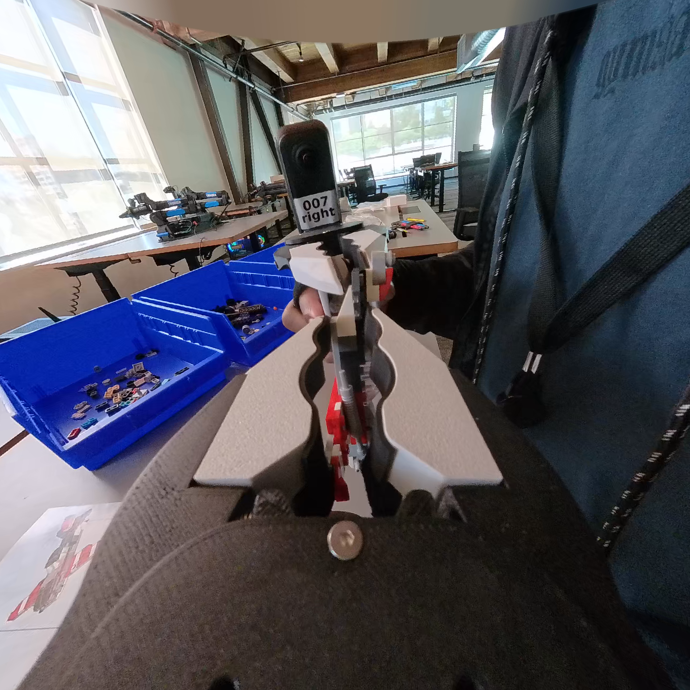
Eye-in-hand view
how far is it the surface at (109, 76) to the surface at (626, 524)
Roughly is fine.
493 centimeters
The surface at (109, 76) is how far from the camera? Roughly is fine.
308 centimeters
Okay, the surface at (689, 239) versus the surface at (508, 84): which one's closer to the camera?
the surface at (689, 239)
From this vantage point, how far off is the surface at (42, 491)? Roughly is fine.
32 centimeters
